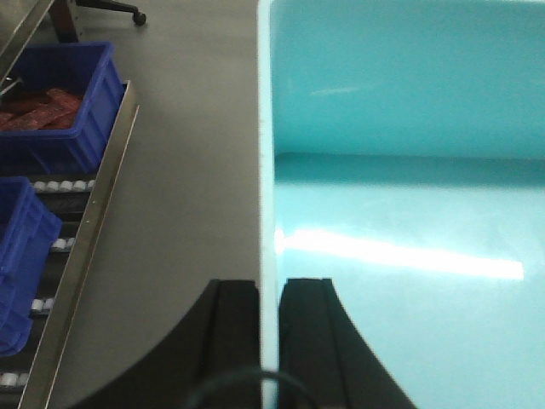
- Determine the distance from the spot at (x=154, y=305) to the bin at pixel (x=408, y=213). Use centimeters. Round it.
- 87 cm
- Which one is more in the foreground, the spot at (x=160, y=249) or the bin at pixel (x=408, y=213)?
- the bin at pixel (x=408, y=213)
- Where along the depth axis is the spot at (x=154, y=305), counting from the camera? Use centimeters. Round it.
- 99 cm
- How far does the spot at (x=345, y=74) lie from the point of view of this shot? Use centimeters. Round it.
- 22 cm
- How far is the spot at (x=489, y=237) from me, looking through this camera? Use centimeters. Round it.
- 22 cm
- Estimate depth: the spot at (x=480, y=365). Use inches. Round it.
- 8 in
